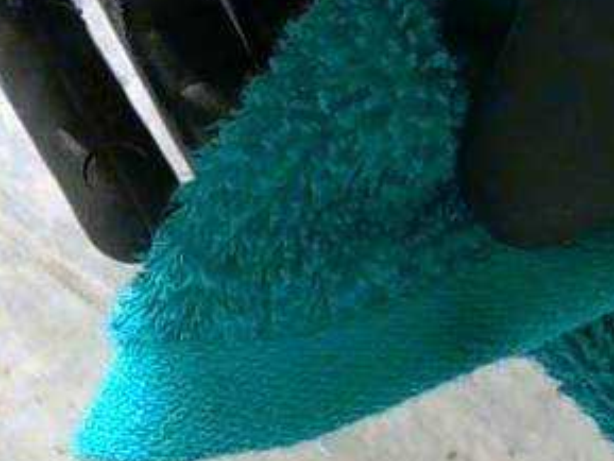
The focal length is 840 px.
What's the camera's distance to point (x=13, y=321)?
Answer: 814 mm from the camera.
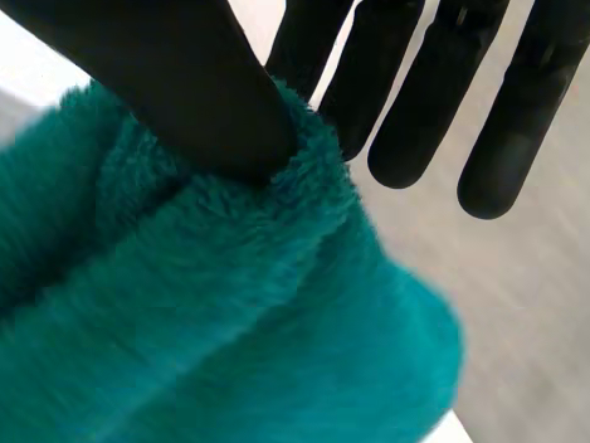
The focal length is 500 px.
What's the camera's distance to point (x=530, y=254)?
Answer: 630 mm from the camera.
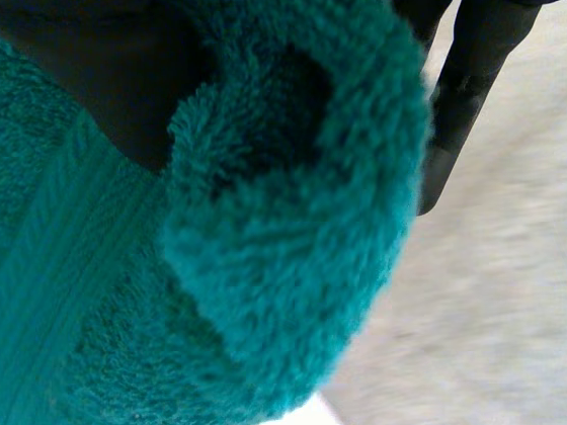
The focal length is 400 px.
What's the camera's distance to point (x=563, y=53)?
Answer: 555 mm from the camera.
